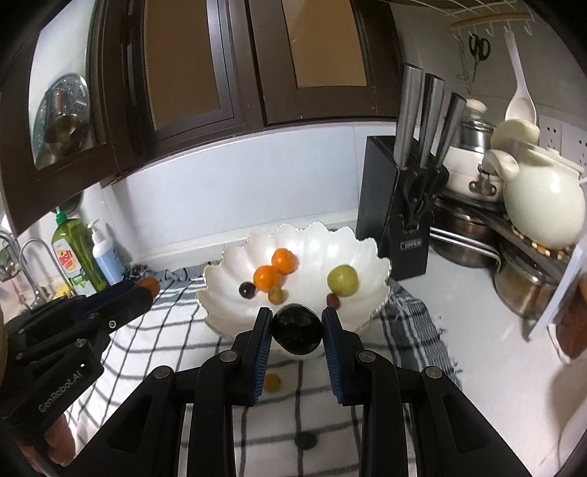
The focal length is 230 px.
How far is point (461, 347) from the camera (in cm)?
22.8
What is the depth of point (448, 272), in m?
0.36
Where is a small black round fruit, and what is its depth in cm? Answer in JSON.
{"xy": [296, 328], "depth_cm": 11.0}
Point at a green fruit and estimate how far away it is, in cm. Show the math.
Pixel: (343, 280)
Opposite edges: (339, 265), (346, 296)
Size in the image = √((346 - 339)² + (296 - 265)²) = 32 px
True size ≈ 4.7 cm
Depth = focal length × true size / size in the image = 230 × 4.7 / 32 = 33.8 cm
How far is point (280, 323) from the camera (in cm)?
11.3
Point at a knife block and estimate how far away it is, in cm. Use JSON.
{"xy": [382, 202], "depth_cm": 31.7}
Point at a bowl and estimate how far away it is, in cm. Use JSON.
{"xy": [318, 249], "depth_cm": 42.3}
